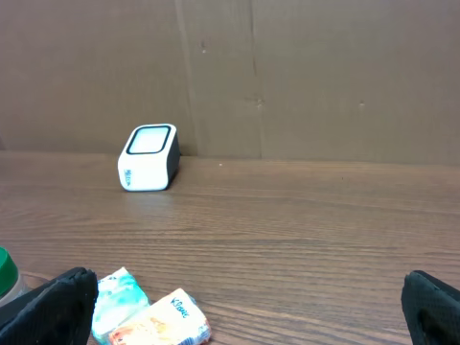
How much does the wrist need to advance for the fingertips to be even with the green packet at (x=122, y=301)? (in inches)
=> 5.6 in.
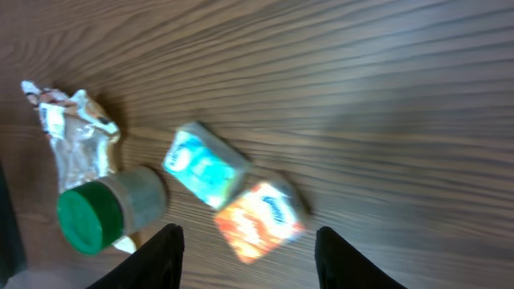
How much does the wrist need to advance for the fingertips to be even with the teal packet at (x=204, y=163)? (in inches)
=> 5.0 in.
